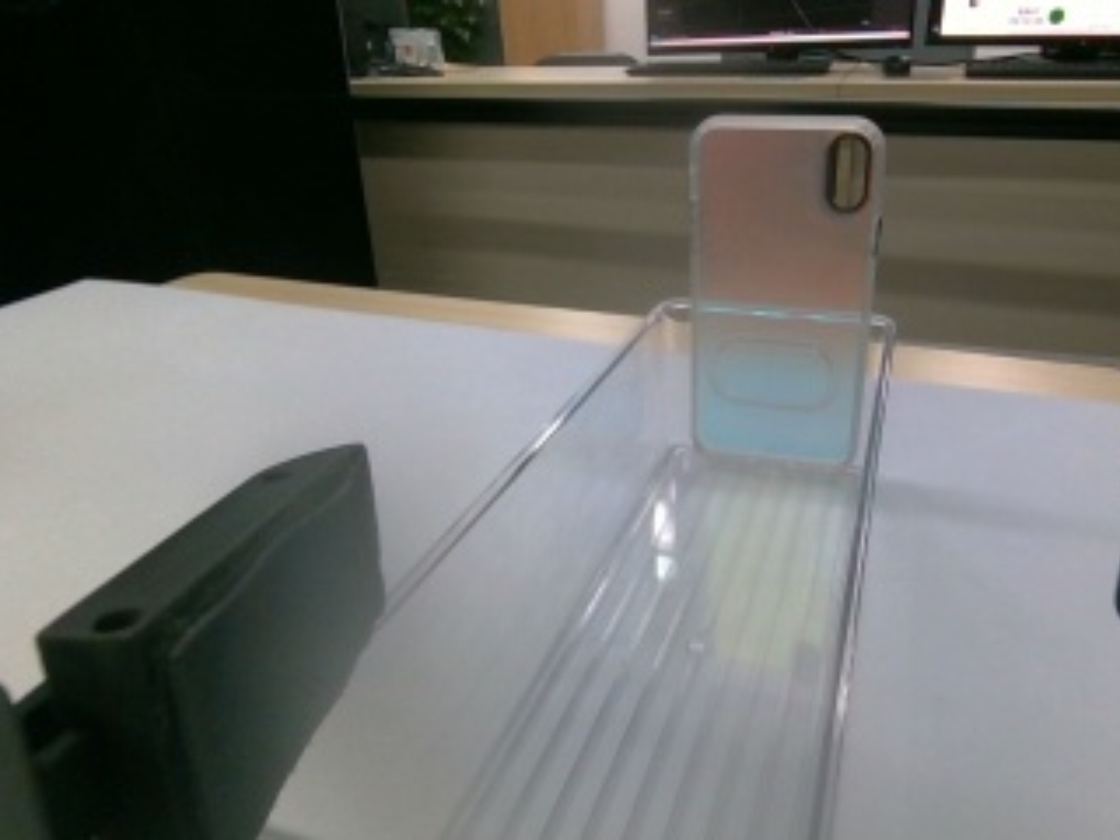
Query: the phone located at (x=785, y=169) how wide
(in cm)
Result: 7.4 centimetres
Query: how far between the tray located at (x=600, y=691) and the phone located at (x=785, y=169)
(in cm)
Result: 19.8 centimetres
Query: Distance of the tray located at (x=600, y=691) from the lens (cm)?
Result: 23.5 centimetres
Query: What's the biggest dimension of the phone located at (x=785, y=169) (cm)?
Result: 14.2 centimetres
